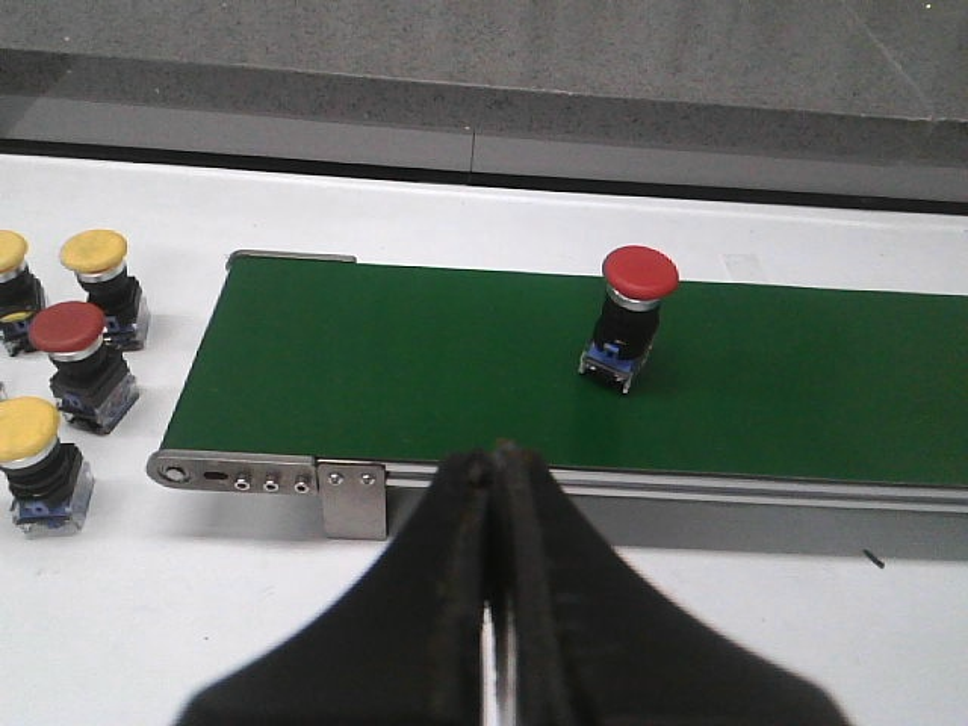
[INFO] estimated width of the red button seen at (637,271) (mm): 35
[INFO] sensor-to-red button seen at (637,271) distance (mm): 362
